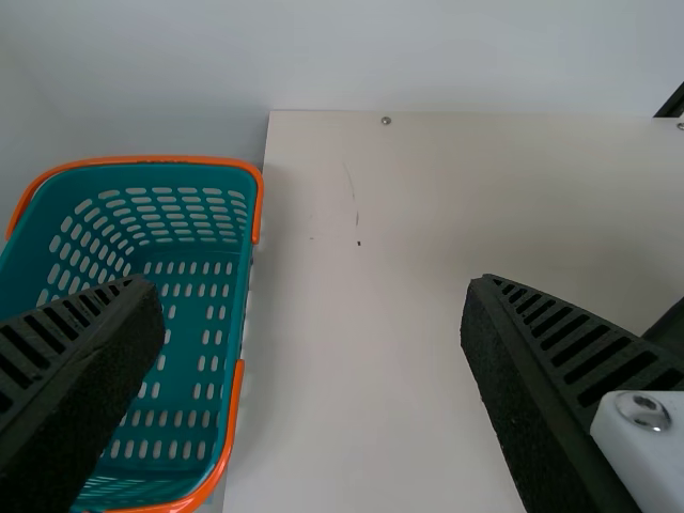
how far between the teal basket seen at (204, 278) and point (208, 49)
A rough figure will do.
Answer:
Approximately 32 centimetres
Camera distance of the teal basket seen at (204, 278)? A rough figure will do.
Answer:
Approximately 63 centimetres
Report the depth value at point (208, 49). A rough figure will do.
Answer:
Approximately 53 centimetres
What distance separates point (21, 180) from the camera? A rough figure will do.
Answer:
Approximately 57 centimetres
